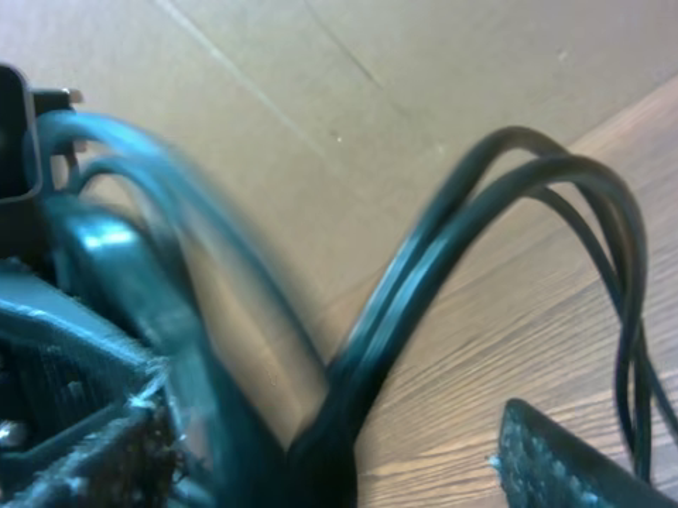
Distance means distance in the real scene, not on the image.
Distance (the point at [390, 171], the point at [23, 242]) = 593 millimeters
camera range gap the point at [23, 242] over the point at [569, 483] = 82 millimeters
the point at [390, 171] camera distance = 701 millimeters
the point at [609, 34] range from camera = 535 millimeters
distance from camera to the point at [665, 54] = 534 millimeters
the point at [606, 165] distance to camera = 530 millimeters
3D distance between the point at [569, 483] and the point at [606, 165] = 556 millimeters
